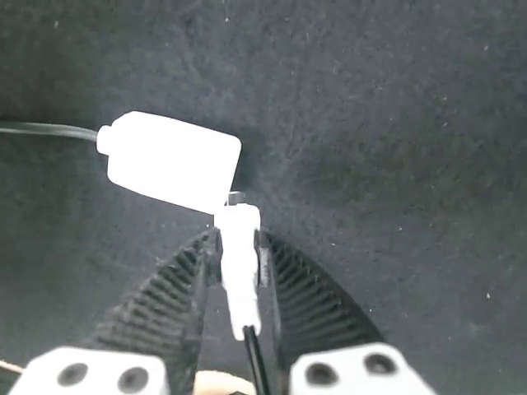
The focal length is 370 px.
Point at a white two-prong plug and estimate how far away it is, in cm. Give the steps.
Position in the image: (237, 267)
Endpoints: (221, 272), (259, 271)
Apparent size = sqrt((259 - 221)**2 + (272 - 271)**2) = 38 px
Real size ~ 1.2 cm
Distance from the camera = focal length * real size / apparent size = 370 * 1.2 / 38 = 11.7 cm
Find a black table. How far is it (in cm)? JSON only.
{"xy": [395, 123], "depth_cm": 15.1}
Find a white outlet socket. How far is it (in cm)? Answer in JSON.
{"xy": [171, 160], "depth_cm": 14.1}
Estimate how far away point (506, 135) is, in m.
0.151
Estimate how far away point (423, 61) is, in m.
0.141
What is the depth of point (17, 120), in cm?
15.7
